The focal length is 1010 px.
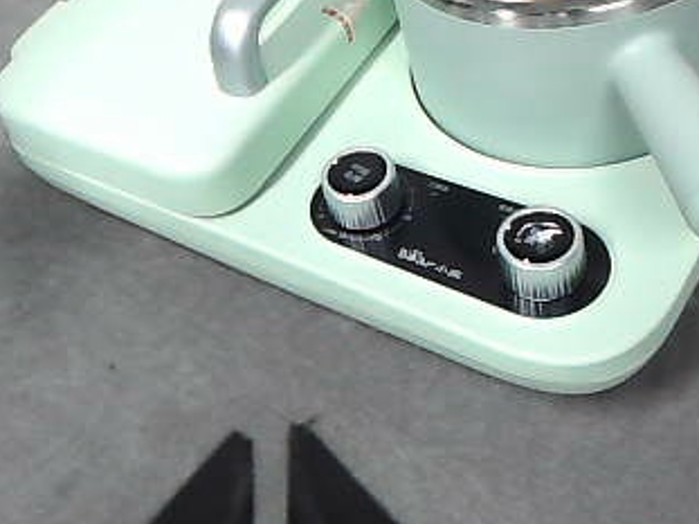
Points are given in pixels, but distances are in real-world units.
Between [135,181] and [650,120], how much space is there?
232 millimetres

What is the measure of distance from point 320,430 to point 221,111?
5.98 inches

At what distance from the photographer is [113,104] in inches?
18.99

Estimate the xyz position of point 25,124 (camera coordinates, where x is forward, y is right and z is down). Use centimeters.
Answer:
(50.1, -16.4, -7.0)

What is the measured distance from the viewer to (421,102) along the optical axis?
0.482 meters

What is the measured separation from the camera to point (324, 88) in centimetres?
48.6

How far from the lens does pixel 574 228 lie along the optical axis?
402mm

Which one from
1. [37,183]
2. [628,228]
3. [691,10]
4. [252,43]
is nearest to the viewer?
[691,10]

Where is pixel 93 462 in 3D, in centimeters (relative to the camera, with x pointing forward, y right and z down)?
(46.5, -11.8, 9.3)

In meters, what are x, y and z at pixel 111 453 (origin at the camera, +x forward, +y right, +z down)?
(0.465, -0.110, 0.089)

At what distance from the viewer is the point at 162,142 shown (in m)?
0.461

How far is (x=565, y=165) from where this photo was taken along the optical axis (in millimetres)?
442

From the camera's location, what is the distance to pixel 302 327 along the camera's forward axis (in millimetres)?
487

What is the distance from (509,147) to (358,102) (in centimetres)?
8.6

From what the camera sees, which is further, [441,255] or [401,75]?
[401,75]

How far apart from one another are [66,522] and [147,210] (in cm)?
14.9

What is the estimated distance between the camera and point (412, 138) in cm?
47.3

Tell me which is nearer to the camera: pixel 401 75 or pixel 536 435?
pixel 536 435

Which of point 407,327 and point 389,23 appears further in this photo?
point 389,23

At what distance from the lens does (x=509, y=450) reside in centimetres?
42.9

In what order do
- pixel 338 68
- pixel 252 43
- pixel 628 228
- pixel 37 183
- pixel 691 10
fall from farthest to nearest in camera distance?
1. pixel 37 183
2. pixel 338 68
3. pixel 252 43
4. pixel 628 228
5. pixel 691 10

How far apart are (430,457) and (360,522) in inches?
13.46

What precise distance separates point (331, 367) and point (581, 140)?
0.492 feet
